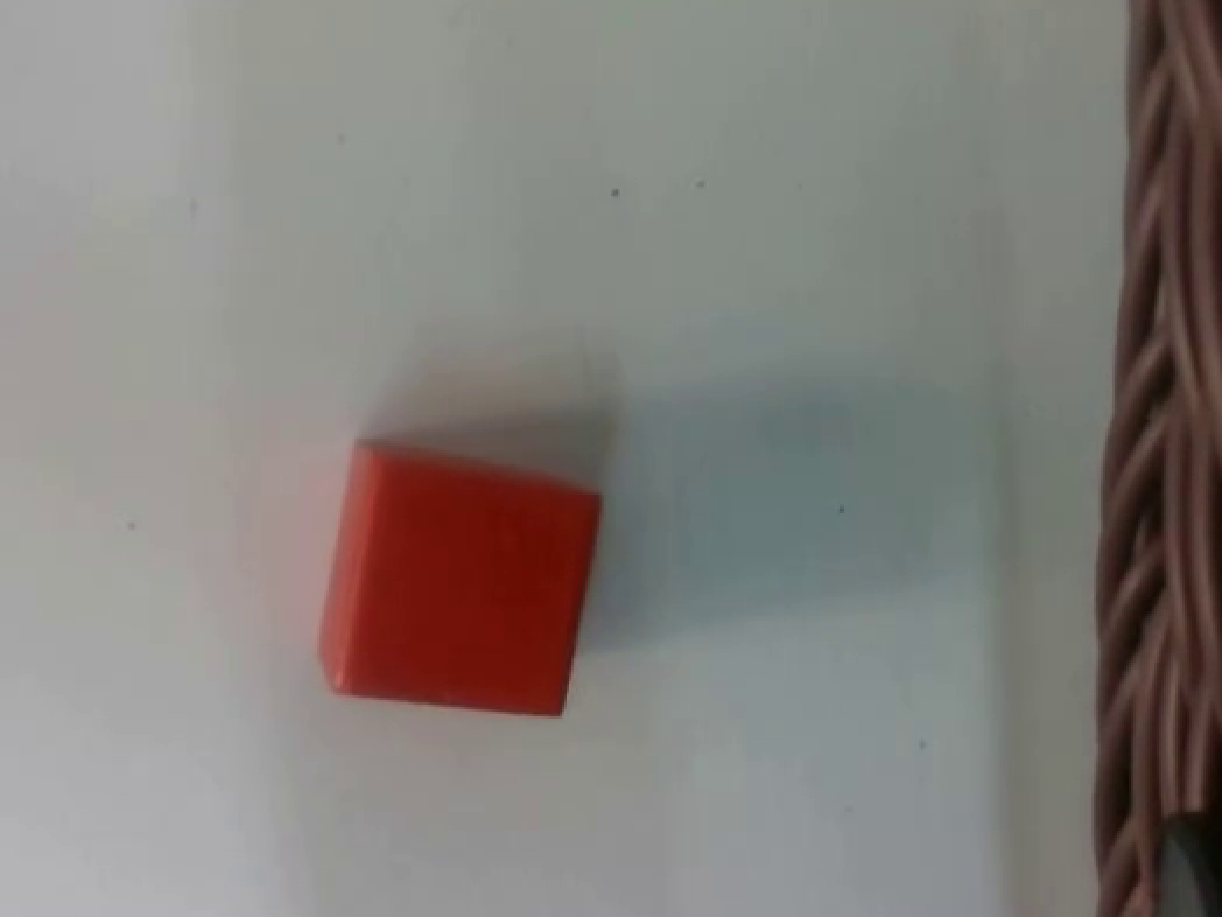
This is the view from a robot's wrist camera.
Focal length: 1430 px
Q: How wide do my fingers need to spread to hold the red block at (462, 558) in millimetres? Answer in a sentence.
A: I'd say 31 mm.
